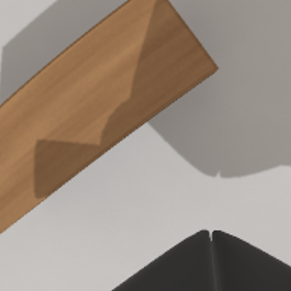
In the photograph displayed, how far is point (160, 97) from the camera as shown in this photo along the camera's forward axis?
0.291ft

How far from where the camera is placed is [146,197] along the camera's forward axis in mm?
124

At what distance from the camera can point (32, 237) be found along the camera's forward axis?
0.131 meters

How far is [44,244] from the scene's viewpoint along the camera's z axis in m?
0.131

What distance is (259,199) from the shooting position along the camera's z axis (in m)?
0.119

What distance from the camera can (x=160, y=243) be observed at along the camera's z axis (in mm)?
125

